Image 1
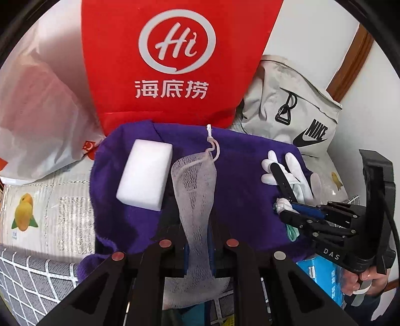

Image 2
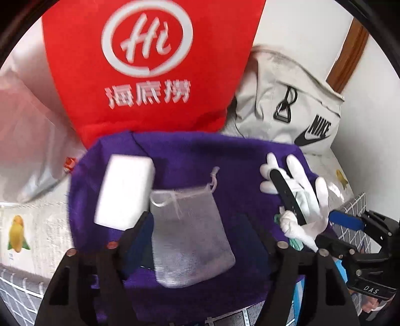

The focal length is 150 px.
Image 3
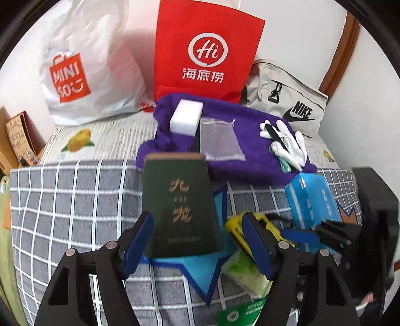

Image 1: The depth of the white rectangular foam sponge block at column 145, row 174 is 6.5 inches.
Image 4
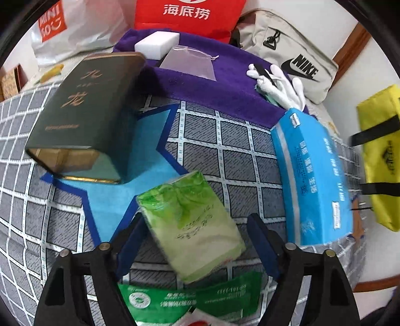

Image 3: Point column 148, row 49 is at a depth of 11.0 inches.
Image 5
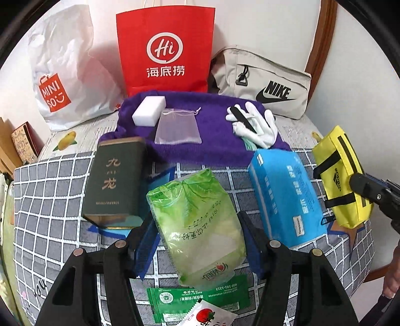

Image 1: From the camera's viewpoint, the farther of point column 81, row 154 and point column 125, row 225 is point column 81, row 154.
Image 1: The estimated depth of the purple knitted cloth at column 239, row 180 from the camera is 9.1 inches.
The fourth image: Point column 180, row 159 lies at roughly 5.6 inches from the camera.
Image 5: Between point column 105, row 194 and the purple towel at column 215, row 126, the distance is 10.3 inches.
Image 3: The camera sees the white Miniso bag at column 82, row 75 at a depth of 6.5 inches.
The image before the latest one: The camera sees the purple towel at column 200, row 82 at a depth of 5.9 inches.
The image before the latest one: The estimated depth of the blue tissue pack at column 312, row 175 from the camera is 4.5 inches.
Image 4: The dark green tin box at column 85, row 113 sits 2.8 inches from the camera.
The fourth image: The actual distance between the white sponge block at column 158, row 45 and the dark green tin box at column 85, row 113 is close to 7.6 inches.
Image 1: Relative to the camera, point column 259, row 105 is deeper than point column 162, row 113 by 1.7 inches.
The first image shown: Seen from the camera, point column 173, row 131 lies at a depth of 8.6 inches.
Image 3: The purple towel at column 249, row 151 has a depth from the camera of 12.0 inches.
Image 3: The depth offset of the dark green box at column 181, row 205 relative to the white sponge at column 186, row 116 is -5.0 inches.
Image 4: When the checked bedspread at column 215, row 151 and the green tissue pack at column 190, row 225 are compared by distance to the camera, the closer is the green tissue pack.
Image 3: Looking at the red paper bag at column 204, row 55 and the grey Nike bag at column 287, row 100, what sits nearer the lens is the red paper bag.
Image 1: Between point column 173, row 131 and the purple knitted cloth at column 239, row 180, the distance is 4.9 inches.
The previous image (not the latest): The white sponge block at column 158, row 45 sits 6.8 inches from the camera.
